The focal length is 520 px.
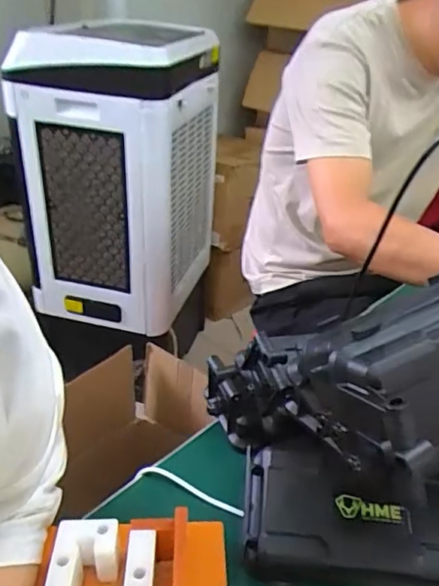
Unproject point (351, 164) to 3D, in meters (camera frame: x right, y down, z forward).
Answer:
(0.186, -0.182, 0.736)

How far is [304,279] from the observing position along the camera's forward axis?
968mm

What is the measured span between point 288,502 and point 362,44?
0.711 metres

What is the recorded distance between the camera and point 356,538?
373 mm

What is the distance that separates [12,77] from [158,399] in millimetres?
768

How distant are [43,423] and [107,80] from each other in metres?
0.935

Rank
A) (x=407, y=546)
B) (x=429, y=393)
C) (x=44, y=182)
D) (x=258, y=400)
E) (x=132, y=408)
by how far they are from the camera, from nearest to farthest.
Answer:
(x=429, y=393) → (x=407, y=546) → (x=258, y=400) → (x=132, y=408) → (x=44, y=182)

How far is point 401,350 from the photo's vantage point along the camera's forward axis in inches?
11.71

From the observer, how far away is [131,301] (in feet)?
4.646

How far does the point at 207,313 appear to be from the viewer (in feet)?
6.687

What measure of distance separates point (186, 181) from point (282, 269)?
730mm

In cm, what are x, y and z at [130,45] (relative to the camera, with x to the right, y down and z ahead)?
(-17.2, -47.8, 101.6)

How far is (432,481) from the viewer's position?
39.0cm

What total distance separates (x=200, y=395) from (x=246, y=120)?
1491 millimetres

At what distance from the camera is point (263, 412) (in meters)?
0.473

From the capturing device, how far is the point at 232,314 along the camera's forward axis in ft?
6.662

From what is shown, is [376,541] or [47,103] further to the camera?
[47,103]

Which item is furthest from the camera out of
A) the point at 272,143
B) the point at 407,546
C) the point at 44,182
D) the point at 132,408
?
the point at 44,182

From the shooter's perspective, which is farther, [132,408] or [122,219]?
[122,219]

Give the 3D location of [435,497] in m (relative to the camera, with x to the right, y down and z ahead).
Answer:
(0.161, 0.152, 0.385)

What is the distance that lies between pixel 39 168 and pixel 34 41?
30.9cm

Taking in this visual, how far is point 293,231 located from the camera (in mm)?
994
